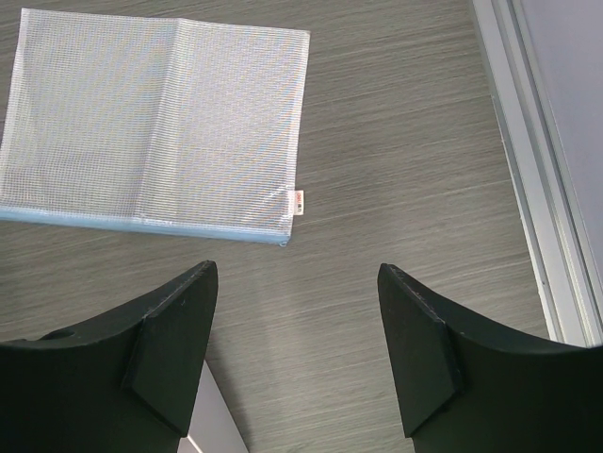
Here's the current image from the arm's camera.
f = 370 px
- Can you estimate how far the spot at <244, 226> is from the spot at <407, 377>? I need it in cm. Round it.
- around 30 centimetres
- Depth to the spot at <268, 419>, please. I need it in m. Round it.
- around 0.38 metres
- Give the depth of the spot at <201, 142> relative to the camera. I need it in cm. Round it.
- around 40 centimetres
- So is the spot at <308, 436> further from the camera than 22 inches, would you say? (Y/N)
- N
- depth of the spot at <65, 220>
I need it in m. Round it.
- around 0.39 metres
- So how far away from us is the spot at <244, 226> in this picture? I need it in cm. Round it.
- around 39 centimetres
